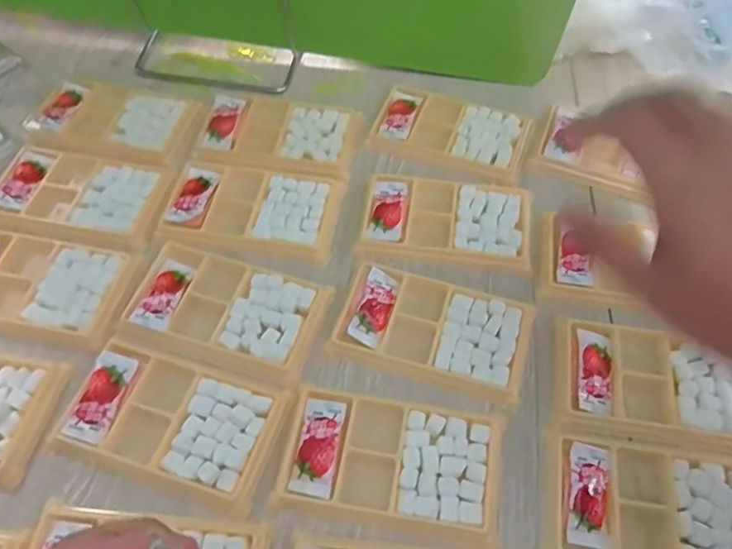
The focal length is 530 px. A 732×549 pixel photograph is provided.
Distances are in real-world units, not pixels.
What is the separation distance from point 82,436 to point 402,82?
0.388 meters

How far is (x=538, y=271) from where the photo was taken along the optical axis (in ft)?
1.290

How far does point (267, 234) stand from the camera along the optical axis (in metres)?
0.418

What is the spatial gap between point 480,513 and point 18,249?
1.276 ft

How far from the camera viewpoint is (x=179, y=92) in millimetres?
505

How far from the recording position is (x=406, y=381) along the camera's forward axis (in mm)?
360

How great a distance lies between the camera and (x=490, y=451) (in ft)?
1.082

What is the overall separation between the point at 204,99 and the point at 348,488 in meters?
0.363

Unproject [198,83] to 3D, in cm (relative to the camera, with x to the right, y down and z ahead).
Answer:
(-15.8, -18.2, 51.4)

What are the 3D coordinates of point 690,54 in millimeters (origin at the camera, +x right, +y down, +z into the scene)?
(300, -204, 468)

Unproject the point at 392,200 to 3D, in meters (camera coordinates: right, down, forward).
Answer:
(0.022, -0.060, 0.428)

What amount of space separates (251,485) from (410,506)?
99mm

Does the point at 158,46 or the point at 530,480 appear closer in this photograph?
the point at 530,480

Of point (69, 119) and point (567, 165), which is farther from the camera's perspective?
point (69, 119)

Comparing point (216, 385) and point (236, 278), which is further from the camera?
point (236, 278)

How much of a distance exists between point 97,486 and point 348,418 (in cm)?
16.3

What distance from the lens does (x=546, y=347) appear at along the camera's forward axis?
14.47 inches

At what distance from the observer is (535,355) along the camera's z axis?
36.7 centimetres

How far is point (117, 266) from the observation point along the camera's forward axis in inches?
16.16

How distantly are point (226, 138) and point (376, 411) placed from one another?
0.893 feet

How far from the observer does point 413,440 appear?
0.335m

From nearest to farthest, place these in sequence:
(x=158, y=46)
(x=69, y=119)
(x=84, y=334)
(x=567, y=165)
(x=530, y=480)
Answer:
(x=530, y=480), (x=84, y=334), (x=567, y=165), (x=69, y=119), (x=158, y=46)

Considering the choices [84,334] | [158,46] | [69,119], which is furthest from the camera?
[158,46]
